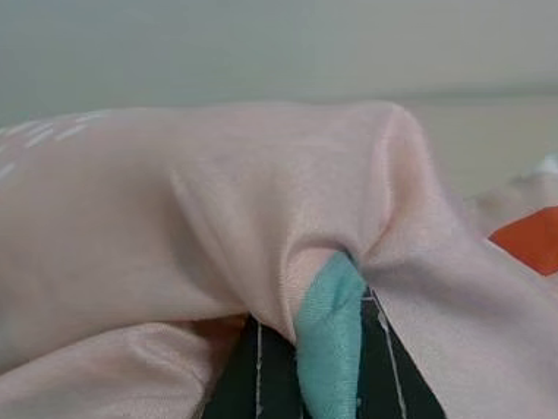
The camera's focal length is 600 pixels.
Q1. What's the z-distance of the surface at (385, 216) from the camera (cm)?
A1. 11.6 centimetres.

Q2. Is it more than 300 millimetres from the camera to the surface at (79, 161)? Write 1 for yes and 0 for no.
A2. 0

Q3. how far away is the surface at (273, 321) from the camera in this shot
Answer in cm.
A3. 8.4 centimetres.

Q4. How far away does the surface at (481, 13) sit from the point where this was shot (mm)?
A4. 879 millimetres.

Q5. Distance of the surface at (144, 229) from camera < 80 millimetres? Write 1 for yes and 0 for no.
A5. 0

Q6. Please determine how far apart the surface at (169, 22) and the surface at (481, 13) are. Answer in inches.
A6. 17.6 inches.

